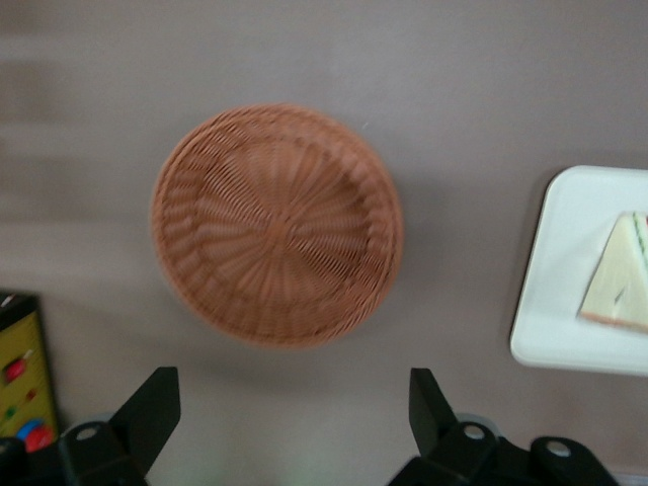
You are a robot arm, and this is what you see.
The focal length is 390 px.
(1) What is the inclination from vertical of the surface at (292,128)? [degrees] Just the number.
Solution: 30
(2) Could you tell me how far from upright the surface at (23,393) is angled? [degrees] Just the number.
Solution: 0
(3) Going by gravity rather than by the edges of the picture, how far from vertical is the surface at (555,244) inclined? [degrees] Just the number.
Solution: 90
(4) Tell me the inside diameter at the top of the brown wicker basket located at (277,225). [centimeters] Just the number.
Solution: 27.5
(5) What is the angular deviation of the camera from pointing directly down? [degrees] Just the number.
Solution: 18
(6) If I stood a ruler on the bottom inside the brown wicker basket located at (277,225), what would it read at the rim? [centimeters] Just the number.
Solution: 4.6
